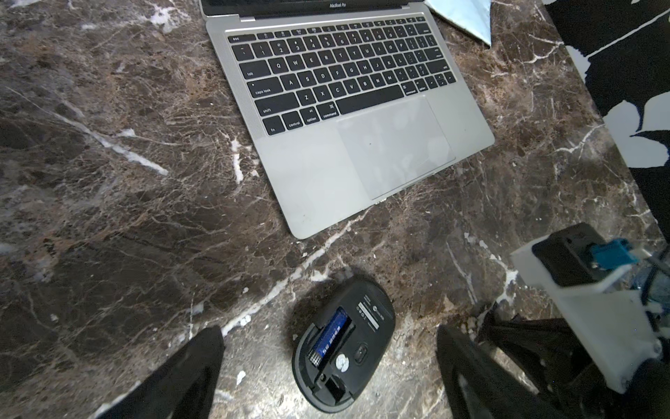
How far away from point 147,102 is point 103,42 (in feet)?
0.19

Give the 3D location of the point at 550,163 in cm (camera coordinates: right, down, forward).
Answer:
(34.5, -5.9, 36.4)

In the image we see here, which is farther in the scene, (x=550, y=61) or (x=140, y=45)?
(x=550, y=61)

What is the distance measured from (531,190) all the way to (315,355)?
1.187ft

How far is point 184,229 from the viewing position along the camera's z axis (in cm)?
18.1

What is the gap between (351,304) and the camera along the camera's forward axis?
189 mm

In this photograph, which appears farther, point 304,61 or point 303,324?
point 304,61

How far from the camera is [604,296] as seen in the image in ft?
0.44

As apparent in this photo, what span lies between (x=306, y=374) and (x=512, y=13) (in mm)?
627

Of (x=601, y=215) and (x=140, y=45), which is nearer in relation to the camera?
(x=140, y=45)

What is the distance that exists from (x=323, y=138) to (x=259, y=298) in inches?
5.89

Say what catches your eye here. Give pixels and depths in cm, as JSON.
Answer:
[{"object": "blue battery", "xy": [332, 338], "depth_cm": 17.6}]

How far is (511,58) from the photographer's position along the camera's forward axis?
395mm

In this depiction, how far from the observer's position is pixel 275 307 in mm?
191

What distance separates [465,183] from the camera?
29.6cm

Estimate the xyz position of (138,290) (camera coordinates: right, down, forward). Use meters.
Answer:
(-0.133, 0.057, 0.164)

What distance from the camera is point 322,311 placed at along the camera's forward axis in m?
0.18

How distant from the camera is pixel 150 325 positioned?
161mm
